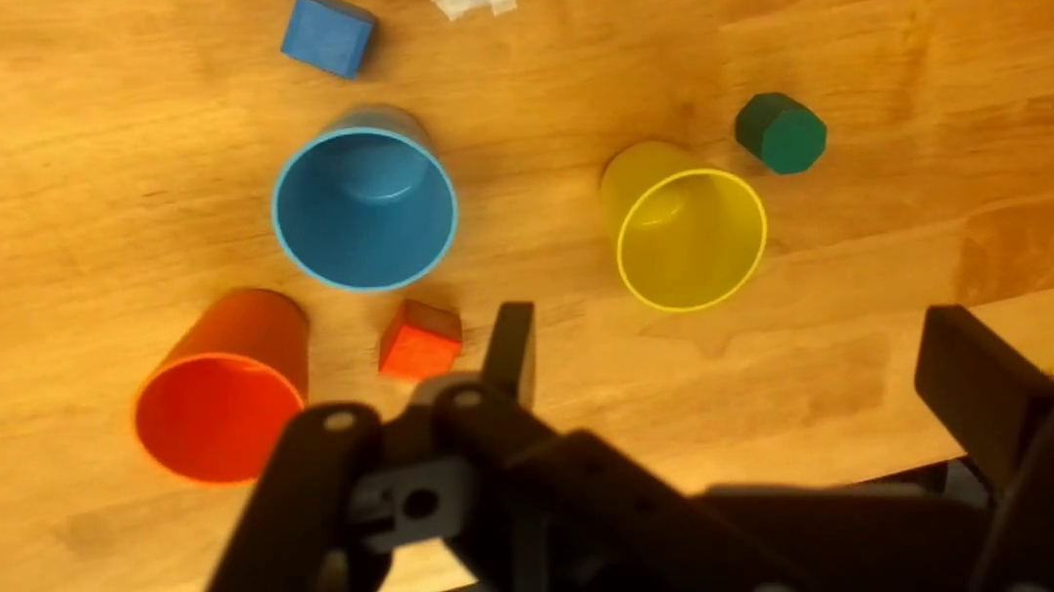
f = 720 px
Question: open gripper how much for the green block at (780,130) in centimeters?
Answer: For the green block at (780,130), the width is 3.6 cm.

Question: depth from camera for the green block at (780,130)
Give it in centimeters.
Answer: The photo places the green block at (780,130) at a depth of 39.2 cm.

Question: How long is the green block at (780,130), measured along its longest visible side in centimeters?
Answer: Along its longest axis, the green block at (780,130) measures 5.1 cm.

